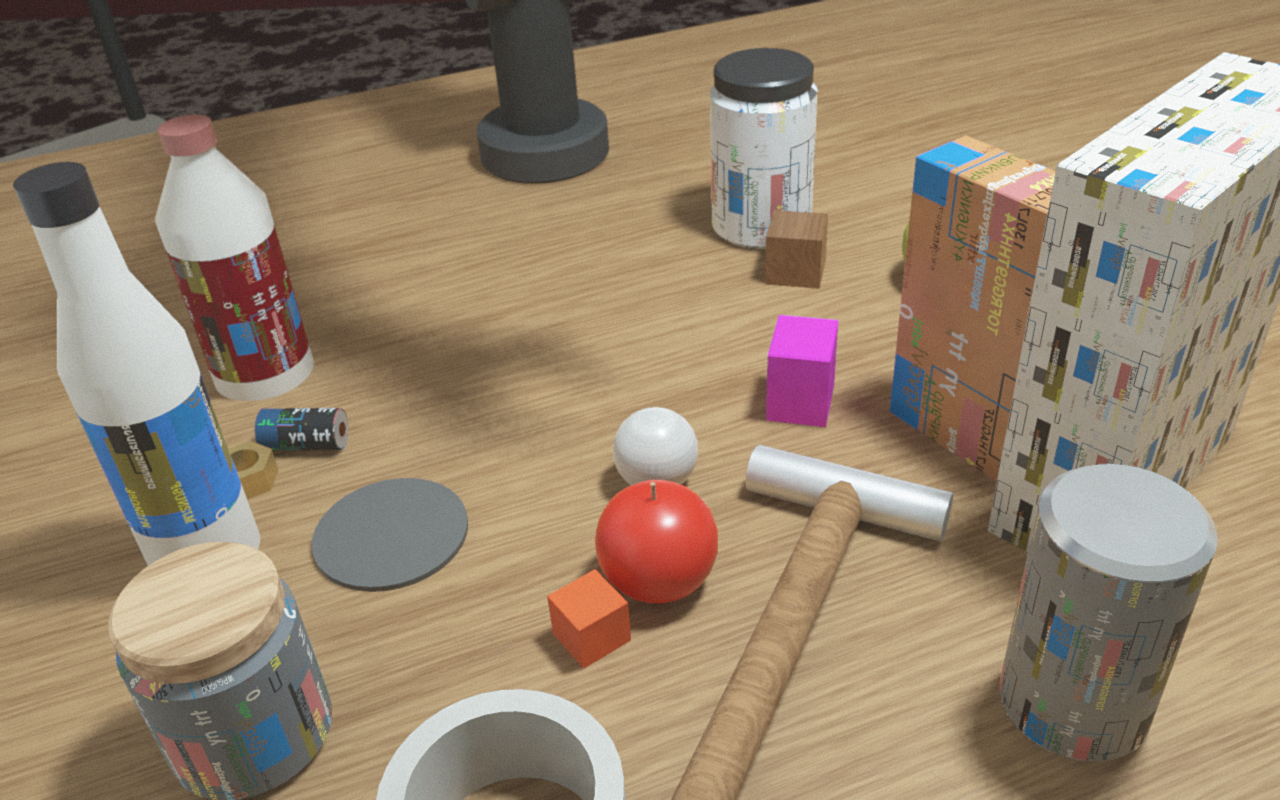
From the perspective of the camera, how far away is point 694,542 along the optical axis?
1.786 ft

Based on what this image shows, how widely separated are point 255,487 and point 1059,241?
461 millimetres

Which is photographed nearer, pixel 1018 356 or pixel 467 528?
pixel 1018 356

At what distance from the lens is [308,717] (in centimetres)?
49.5

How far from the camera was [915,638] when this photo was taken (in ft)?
1.80

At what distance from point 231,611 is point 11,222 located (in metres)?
0.68

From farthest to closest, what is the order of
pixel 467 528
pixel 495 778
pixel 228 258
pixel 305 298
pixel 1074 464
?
pixel 305 298, pixel 228 258, pixel 467 528, pixel 1074 464, pixel 495 778

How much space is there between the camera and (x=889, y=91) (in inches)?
42.57

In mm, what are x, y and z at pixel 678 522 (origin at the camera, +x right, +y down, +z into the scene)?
(19, 60, 544)

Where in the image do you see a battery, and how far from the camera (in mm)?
(302, 428), 674 mm

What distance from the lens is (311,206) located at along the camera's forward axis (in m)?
0.95

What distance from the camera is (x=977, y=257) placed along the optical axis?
576 millimetres

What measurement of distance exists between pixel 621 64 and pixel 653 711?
2.712 feet

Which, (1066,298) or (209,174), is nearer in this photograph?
(1066,298)

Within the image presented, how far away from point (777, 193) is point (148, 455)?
18.74 inches

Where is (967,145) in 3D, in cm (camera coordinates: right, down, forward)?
(17.4, -13.5, 58.9)

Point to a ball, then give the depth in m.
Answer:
(655, 447), 0.610 m

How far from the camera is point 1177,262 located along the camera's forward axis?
45.1 centimetres

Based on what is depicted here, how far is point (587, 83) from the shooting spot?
114.1cm
